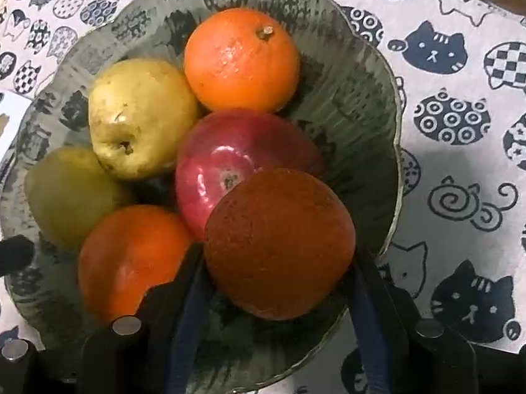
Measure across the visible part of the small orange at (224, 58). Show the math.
Real size ≈ 6.1 cm
Edge pixels: (183, 57), (299, 61)
Apparent size = √((299 - 183)² + (61 - 57)²) = 116 px
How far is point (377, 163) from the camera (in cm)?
16.3
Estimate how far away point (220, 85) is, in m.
0.188
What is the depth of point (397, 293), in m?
0.092
